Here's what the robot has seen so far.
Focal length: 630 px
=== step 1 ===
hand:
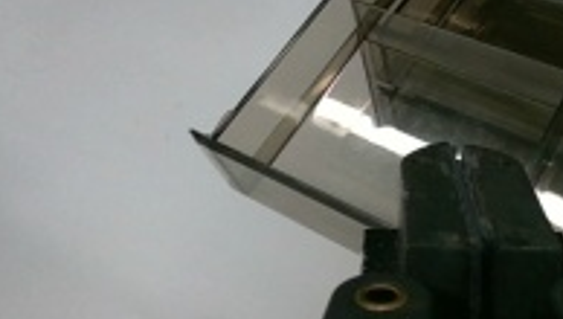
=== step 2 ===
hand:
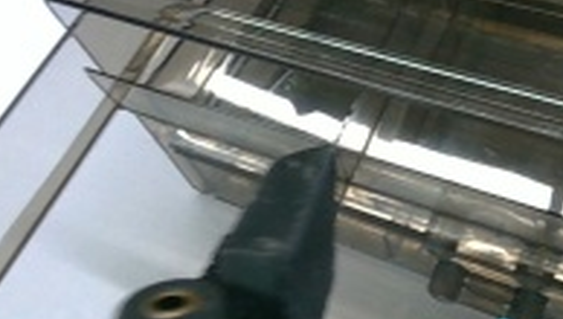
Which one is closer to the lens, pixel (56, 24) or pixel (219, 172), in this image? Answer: pixel (219, 172)
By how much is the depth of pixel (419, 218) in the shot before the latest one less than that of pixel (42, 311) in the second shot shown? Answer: 16.0 cm
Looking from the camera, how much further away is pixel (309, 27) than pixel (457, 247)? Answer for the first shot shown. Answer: 10.5 cm
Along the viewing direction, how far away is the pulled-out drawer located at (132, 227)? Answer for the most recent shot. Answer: 25.3 cm
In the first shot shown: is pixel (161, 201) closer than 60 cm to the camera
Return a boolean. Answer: true
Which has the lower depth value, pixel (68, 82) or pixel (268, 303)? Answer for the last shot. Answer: pixel (268, 303)
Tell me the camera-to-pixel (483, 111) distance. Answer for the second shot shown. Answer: 11.7 cm
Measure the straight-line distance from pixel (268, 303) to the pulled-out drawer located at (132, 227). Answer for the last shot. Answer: 19.0 cm
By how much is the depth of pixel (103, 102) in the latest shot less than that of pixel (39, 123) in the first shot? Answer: 14.6 cm
